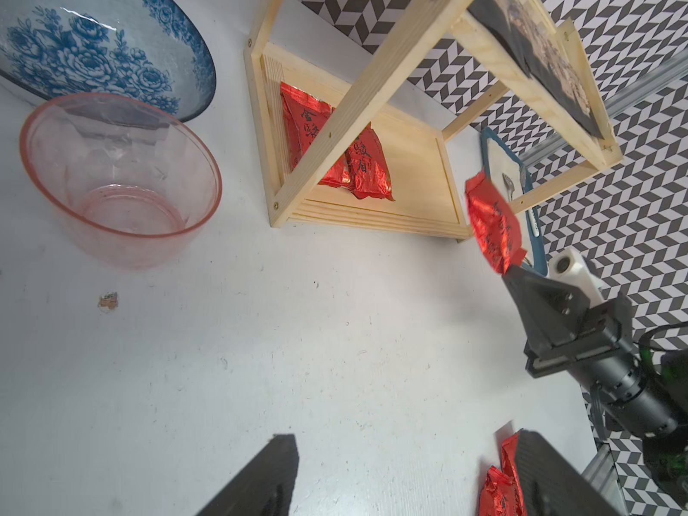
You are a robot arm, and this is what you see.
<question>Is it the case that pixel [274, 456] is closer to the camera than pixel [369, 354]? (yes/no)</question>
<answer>yes</answer>
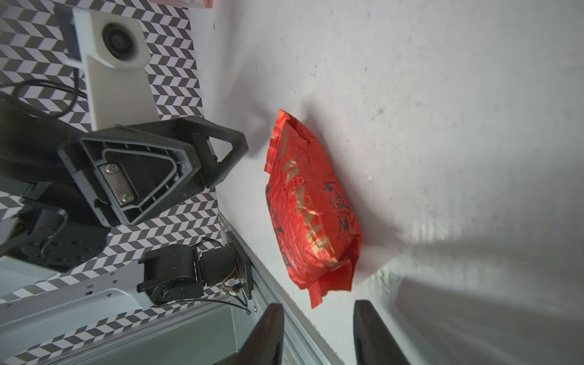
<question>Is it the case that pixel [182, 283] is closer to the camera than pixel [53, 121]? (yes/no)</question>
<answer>no</answer>
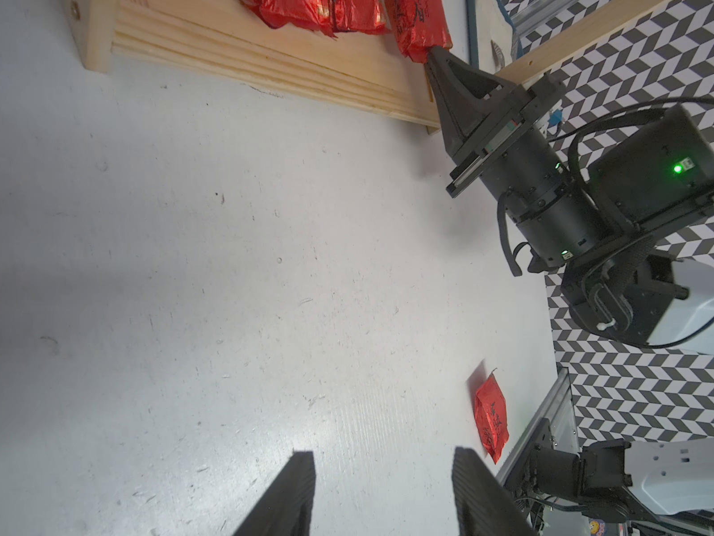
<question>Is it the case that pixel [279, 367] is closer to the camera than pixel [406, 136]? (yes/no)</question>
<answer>yes</answer>
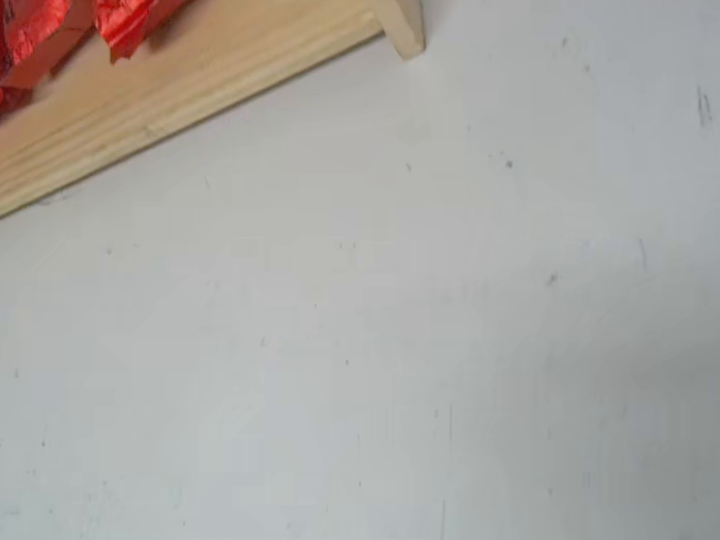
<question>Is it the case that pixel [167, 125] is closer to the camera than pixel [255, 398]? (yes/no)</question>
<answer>no</answer>
